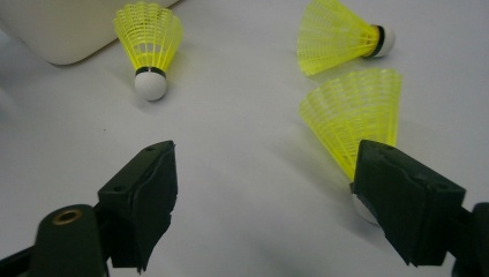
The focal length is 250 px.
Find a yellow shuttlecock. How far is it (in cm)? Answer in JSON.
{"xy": [147, 24], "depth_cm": 22.1}
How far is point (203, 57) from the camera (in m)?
0.264
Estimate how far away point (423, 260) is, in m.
0.068
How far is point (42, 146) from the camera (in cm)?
21.2
